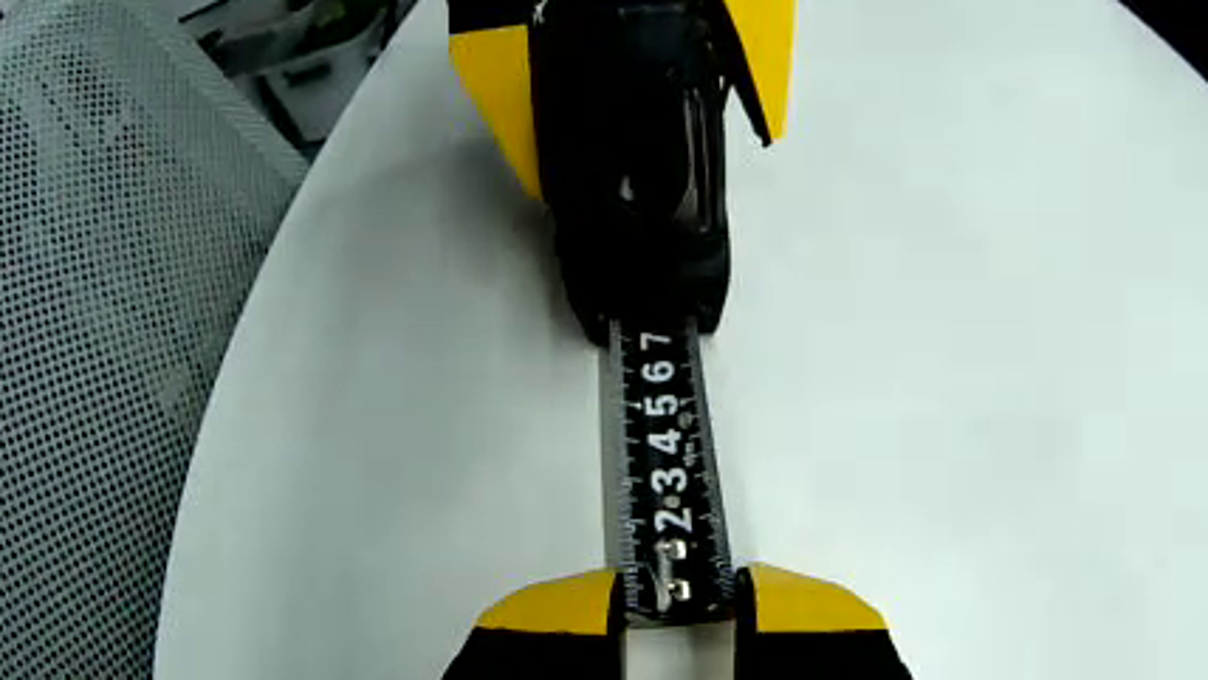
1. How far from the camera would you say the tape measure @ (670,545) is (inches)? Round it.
5 in.
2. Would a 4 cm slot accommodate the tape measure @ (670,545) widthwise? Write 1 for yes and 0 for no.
1
